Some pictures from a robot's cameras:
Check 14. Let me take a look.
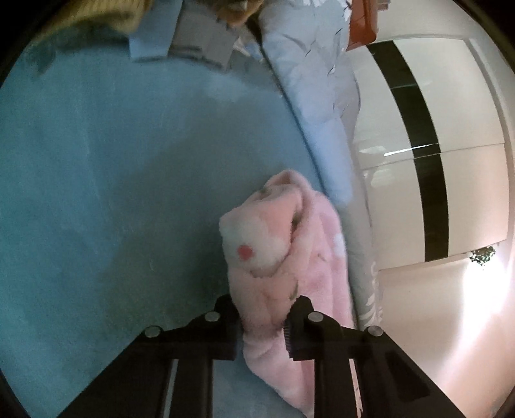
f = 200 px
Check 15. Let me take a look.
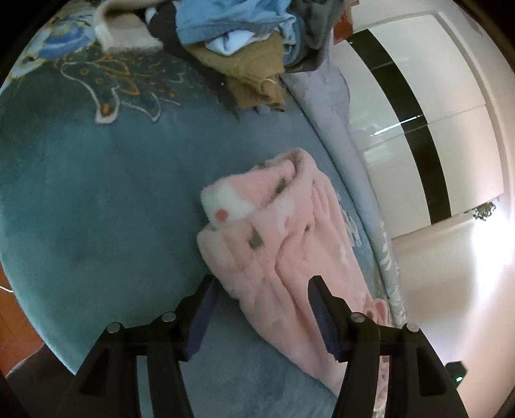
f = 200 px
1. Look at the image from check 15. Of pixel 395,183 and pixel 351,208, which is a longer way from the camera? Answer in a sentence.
Checking pixel 395,183 against pixel 351,208, the farther from the camera turns out to be pixel 395,183.
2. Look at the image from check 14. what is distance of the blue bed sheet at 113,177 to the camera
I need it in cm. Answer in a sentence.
Looking through the camera, the blue bed sheet at 113,177 is about 8.1 cm away.
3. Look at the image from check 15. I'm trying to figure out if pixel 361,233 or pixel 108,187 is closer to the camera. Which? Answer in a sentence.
Of pixel 108,187 and pixel 361,233, the one nearer the lens is pixel 108,187.
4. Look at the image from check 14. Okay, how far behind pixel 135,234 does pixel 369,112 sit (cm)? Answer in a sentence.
The offset in depth of pixel 369,112 relative to pixel 135,234 is 112.5 cm.
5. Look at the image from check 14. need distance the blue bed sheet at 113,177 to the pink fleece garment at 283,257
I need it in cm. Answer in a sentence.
The real-world distance between the blue bed sheet at 113,177 and the pink fleece garment at 283,257 is approximately 10.0 cm.
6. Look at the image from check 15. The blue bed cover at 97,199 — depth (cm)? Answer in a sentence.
The range from the camera to the blue bed cover at 97,199 is 7.4 cm.
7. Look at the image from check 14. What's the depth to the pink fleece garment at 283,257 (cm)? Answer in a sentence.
The camera is separated from the pink fleece garment at 283,257 by 9.8 cm.
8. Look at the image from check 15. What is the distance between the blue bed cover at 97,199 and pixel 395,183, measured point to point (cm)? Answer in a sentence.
Measured point to point, the blue bed cover at 97,199 and pixel 395,183 are 209.0 cm apart.
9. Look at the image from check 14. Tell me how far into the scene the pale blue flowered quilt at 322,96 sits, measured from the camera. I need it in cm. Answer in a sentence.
The camera sees the pale blue flowered quilt at 322,96 at a depth of 39.4 cm.
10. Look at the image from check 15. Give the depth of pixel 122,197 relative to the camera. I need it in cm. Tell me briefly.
Pixel 122,197 lies at roughly 8.6 cm from the camera.
